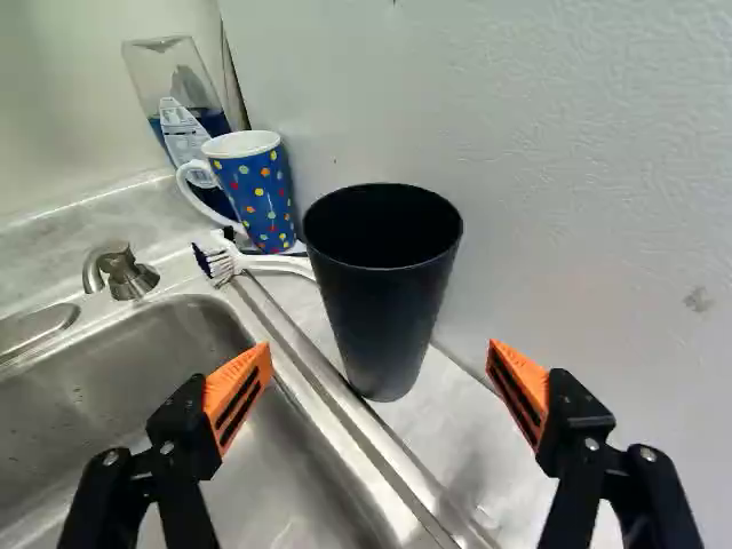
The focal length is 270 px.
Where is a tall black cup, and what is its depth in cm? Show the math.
Location: (383, 303)
Opposite edges: (314, 268), (438, 306)
Span in the image = √((438 - 314)² + (306 - 268)²) = 130 px
True span ≈ 7.5 cm
Depth = focal length · true span / span in the image = 270 · 7.5 / 130 = 15.6 cm
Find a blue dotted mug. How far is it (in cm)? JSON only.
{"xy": [256, 189], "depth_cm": 32.3}
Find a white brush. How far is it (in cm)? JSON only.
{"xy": [265, 261], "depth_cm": 34.3}
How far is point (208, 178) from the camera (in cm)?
35.8
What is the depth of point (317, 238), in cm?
16.7
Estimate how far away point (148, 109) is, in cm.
32.1
